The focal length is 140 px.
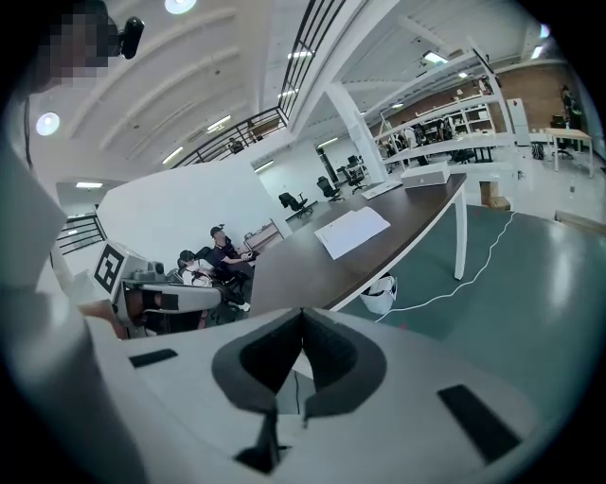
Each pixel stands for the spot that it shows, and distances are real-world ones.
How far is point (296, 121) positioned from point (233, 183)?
2588 mm

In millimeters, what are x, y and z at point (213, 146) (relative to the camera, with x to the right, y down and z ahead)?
(-2700, -2828, 3483)

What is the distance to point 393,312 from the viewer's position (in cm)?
88.2

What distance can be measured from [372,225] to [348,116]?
8.263ft

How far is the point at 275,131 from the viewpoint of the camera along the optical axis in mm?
3995

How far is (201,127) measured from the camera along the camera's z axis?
424.4 cm

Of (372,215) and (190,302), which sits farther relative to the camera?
(372,215)

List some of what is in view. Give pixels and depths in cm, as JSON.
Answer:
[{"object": "book", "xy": [352, 233], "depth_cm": 55.3}]

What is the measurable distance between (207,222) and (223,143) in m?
3.037

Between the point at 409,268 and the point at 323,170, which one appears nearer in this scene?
the point at 409,268

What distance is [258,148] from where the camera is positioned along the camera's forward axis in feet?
12.686

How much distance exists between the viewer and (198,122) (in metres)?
3.922

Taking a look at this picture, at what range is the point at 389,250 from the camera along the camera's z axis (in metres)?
0.394

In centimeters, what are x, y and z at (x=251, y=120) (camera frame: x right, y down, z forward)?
(-167.3, -389.2, 375.2)

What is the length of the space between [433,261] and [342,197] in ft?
15.283

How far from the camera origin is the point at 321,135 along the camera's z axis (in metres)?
5.242

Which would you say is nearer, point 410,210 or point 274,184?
point 410,210

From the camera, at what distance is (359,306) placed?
109.8 centimetres
